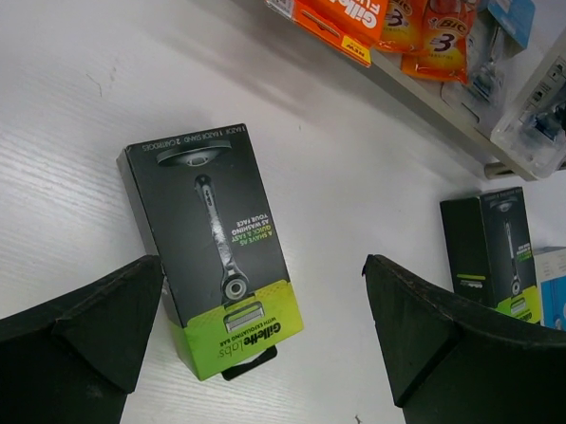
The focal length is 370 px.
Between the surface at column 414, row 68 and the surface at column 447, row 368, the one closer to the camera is the surface at column 447, row 368.
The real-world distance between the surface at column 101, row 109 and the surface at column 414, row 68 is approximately 29 cm.
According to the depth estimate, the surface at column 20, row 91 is 27 cm from the camera.
